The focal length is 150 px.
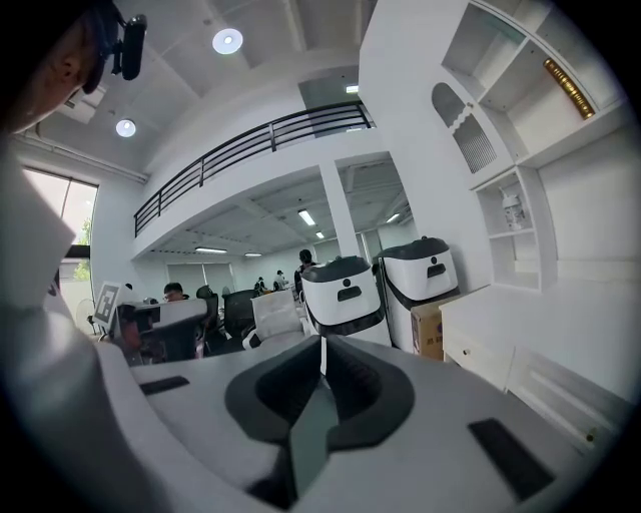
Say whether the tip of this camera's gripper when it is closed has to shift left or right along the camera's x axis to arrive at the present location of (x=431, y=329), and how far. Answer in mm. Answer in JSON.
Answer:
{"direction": "right", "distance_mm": 590}

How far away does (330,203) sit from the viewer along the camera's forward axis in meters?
1.840

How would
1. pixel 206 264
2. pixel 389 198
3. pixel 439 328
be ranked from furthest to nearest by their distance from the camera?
pixel 206 264 → pixel 389 198 → pixel 439 328

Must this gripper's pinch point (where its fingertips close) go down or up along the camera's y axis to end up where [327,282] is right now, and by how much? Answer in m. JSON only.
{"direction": "down", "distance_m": 0.096}

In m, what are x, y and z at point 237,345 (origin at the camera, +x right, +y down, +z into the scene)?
(-0.932, 0.922, 1.374)

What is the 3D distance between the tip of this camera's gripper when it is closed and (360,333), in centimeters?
100.4

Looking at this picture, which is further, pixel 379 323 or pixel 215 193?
pixel 215 193

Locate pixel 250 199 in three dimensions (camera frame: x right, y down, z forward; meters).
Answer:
(-1.407, -1.141, 2.620)

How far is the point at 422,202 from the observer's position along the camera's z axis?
4.676ft

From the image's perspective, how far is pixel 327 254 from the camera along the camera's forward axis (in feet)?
20.883

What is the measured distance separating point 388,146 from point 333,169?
858 mm

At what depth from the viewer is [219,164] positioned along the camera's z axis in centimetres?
223.4

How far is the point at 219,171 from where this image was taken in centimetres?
223.3

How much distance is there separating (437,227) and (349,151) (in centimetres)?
148.4

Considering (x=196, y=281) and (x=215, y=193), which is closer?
(x=215, y=193)

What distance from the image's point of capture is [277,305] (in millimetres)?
1538

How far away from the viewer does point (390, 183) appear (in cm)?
324.4

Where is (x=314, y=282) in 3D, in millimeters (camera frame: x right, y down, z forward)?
(-64, 152, 1009)

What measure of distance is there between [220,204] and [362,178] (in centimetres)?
268.7

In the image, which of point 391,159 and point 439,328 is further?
point 391,159

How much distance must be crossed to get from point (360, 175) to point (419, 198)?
1655 millimetres

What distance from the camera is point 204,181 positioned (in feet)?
7.467

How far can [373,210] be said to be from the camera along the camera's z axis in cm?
508.5

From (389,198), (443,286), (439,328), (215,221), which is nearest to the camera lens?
(439,328)

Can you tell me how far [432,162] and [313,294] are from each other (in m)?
1.488

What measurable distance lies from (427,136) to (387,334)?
1.692 m

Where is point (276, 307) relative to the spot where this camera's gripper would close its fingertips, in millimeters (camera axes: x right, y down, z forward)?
(-498, 452, 1422)
